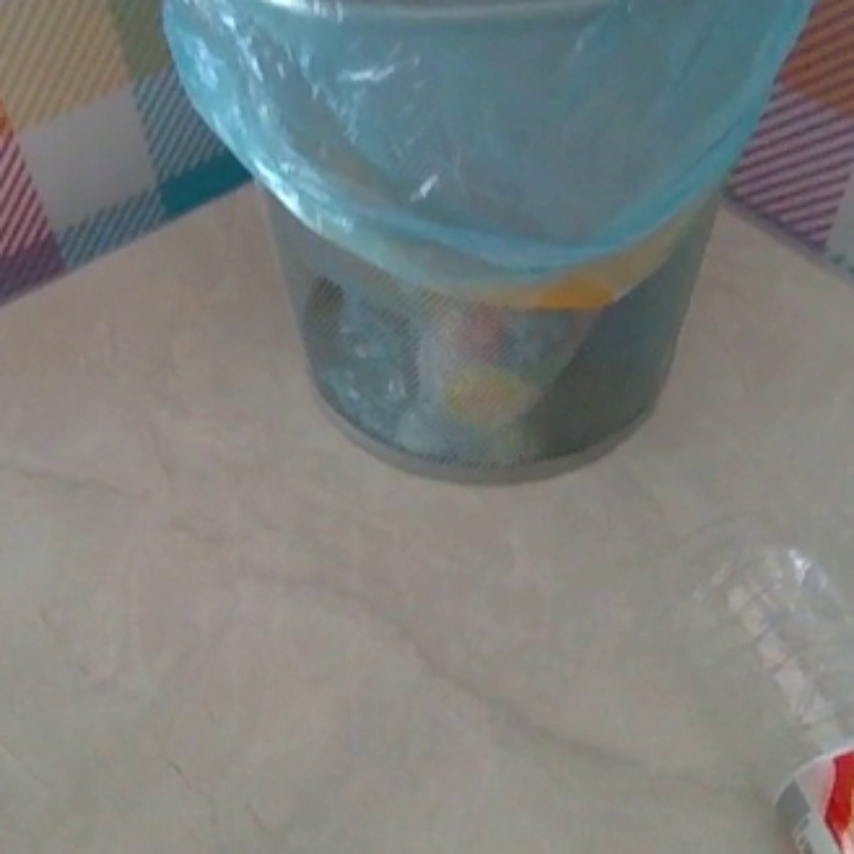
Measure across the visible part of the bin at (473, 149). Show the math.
Real size ≈ 21.3 cm
Edges: (206, 120), (759, 120)
Apparent size = 759 - 206 = 553 px
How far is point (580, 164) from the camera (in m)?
0.36
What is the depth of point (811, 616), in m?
0.47
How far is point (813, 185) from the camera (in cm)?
63.1
